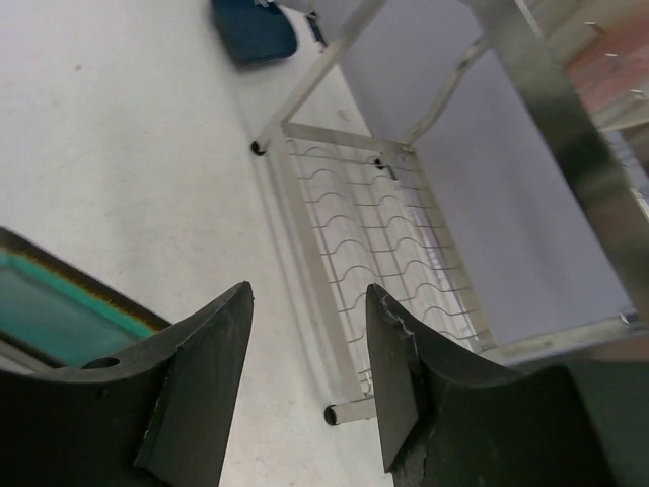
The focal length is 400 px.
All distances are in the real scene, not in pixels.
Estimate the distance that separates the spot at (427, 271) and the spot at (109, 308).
Estimated: 0.440 meters.
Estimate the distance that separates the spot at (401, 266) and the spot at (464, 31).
Estimated: 0.396 meters.
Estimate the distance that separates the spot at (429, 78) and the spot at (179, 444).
Estimated: 0.736 meters.
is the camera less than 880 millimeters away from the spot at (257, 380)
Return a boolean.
true
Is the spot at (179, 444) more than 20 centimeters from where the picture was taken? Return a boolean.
false
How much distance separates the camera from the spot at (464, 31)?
Its depth is about 0.635 meters.
